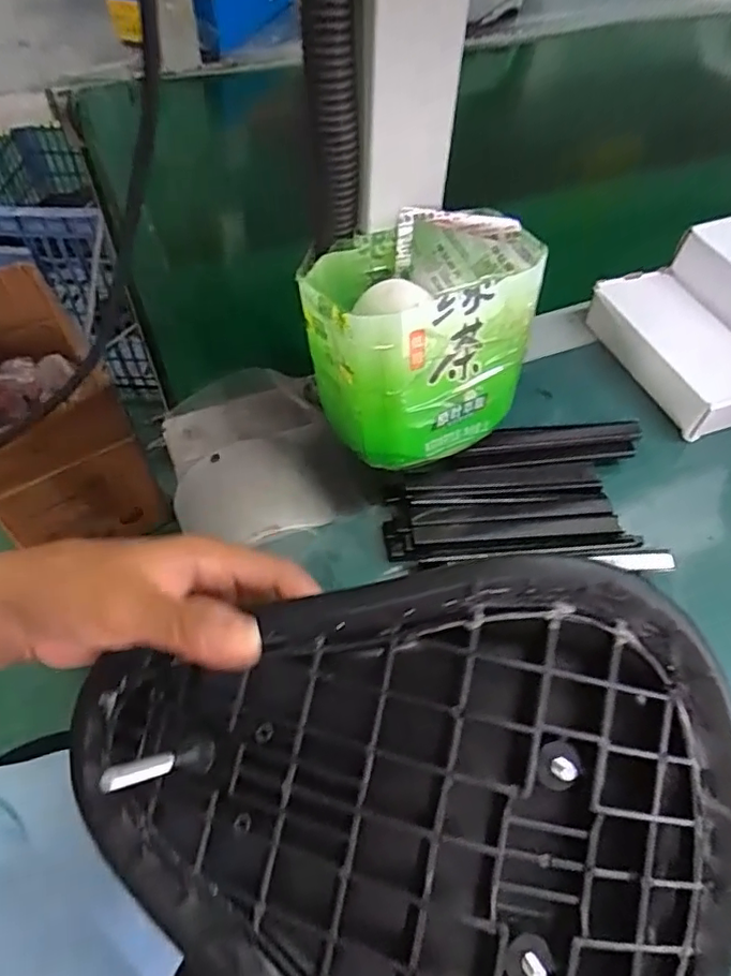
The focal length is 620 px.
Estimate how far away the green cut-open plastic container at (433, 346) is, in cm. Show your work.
Opposite edges: (419, 207), (419, 466)
True size: about 13.0 cm
Size in the image = 466 - 207 = 259 px
Distance = focal length * true size / size in the image = 620 * 13.0 / 259 = 31.1 cm
